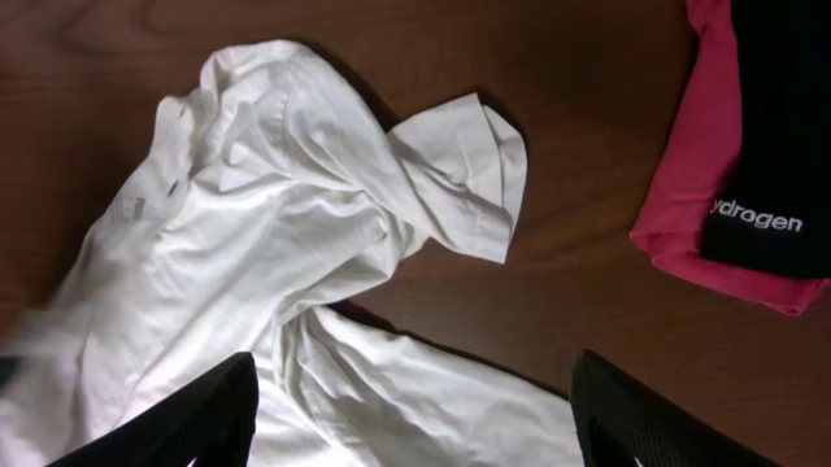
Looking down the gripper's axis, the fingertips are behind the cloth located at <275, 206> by 9.2 in.
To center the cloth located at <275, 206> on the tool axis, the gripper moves 4.2 in to the left and 1.8 in down.
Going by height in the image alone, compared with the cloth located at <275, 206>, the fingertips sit lower.
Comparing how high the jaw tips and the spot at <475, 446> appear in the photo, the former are higher.
